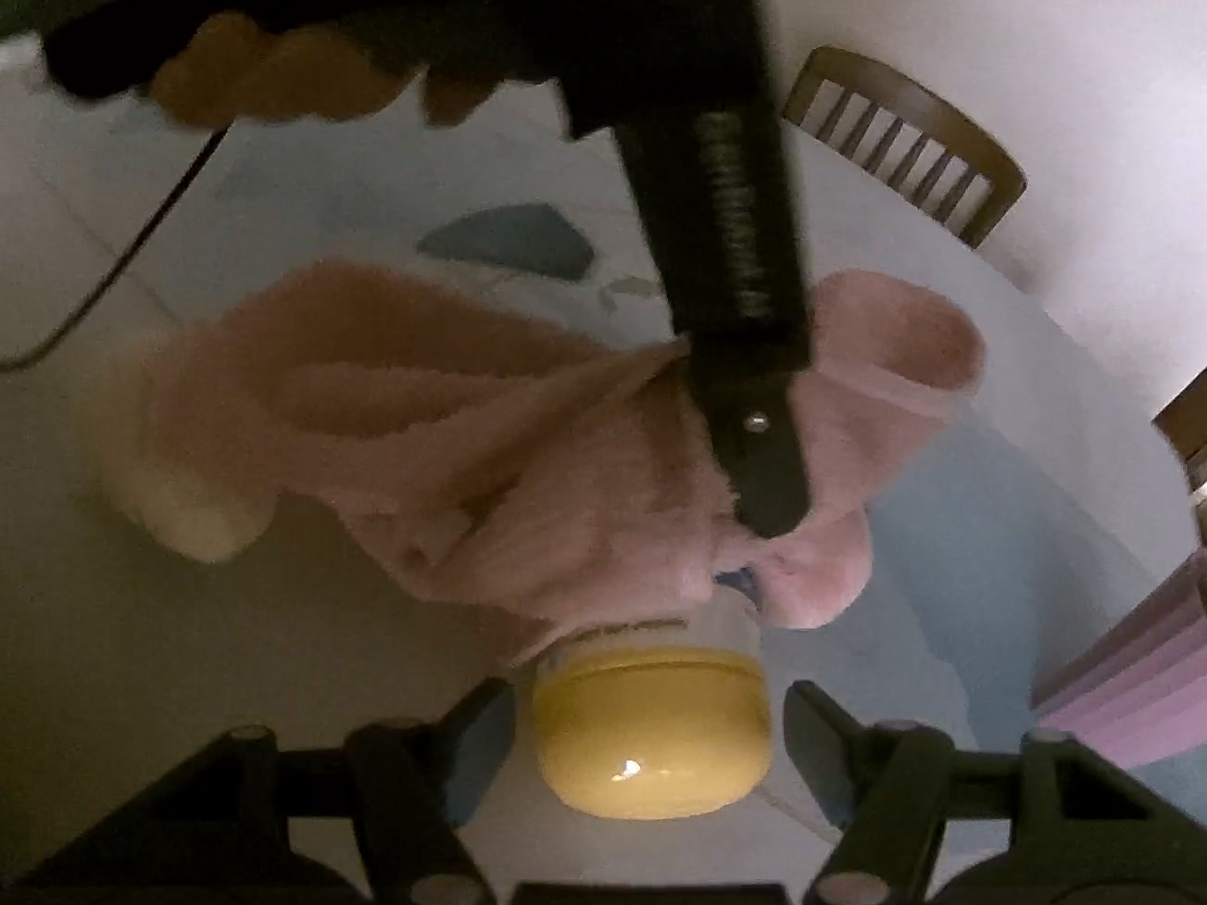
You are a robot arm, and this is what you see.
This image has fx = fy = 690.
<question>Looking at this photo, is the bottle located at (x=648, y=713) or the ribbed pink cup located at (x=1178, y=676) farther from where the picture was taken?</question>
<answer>ribbed pink cup</answer>
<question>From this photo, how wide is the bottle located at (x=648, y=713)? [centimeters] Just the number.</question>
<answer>4.6</answer>
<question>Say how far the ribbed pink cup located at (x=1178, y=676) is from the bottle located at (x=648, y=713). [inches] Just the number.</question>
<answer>8.4</answer>
